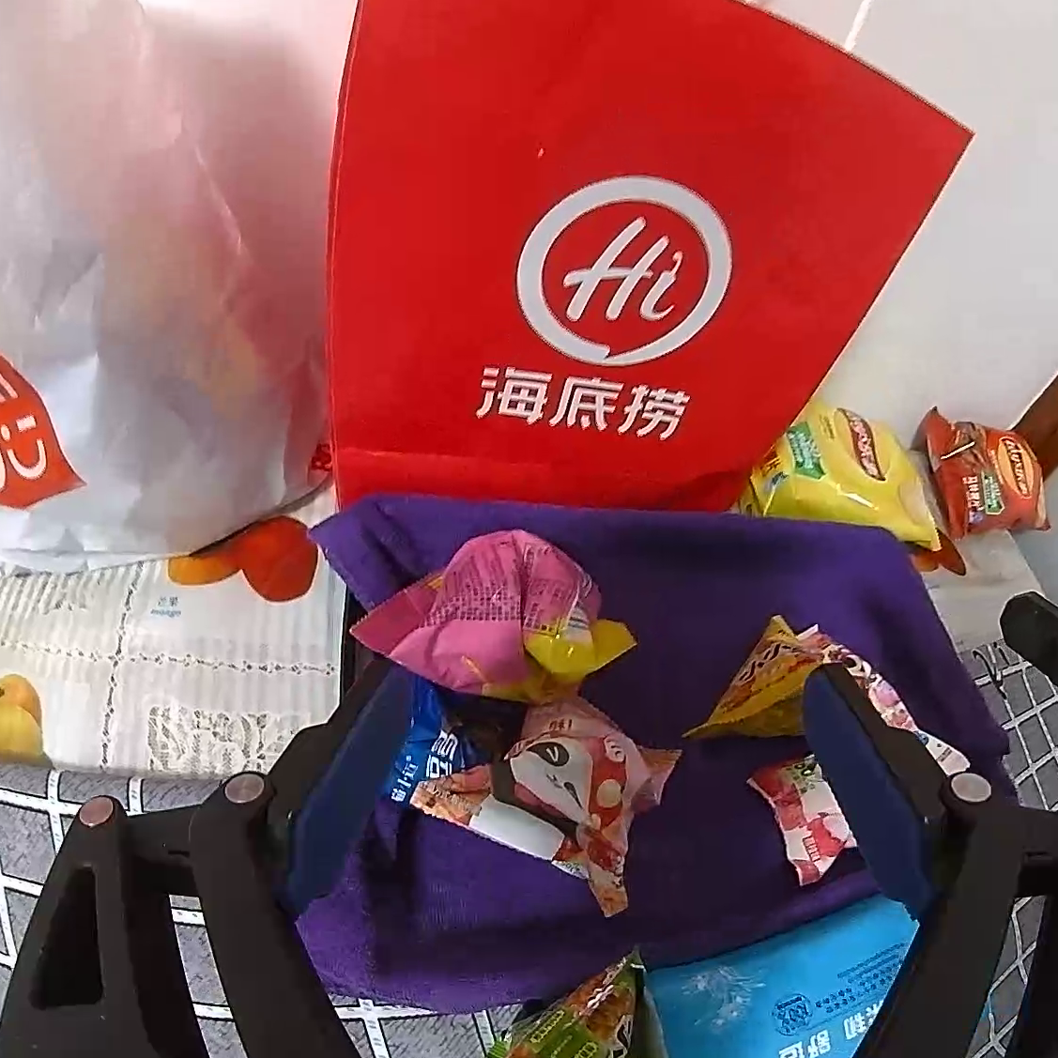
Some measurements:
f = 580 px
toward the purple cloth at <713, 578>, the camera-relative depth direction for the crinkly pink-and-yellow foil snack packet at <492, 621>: farther
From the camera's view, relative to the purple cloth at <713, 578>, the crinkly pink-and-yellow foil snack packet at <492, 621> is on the left.
